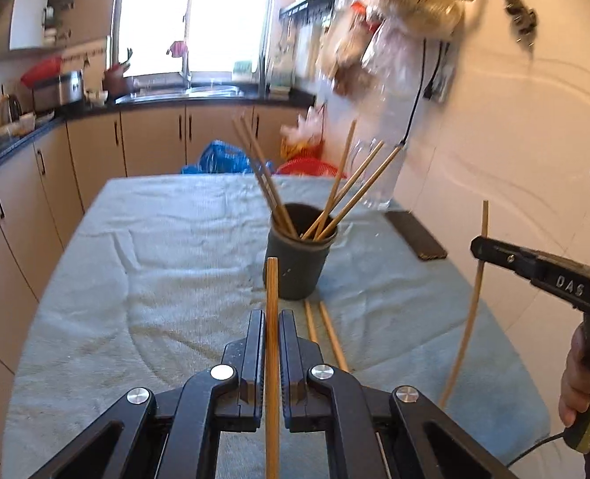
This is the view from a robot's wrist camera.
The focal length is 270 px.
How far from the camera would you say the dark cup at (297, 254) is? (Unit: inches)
approximately 11.9 in
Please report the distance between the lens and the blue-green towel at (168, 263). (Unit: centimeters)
approximately 36.1 cm
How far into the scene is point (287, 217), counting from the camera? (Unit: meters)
approximately 0.321 m
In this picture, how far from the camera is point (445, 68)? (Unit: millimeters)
approximately 549 mm
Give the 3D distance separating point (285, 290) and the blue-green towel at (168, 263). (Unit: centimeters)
approximately 17.3 cm
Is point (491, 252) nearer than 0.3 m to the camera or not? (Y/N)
Y
